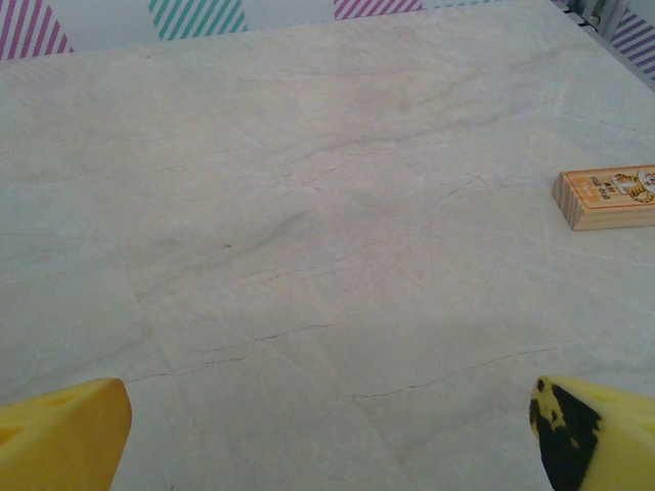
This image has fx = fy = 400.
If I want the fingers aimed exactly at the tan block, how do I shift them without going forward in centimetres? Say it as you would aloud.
Fourteen centimetres right / one centimetre up

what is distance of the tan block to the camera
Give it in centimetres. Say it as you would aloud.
Nineteen centimetres

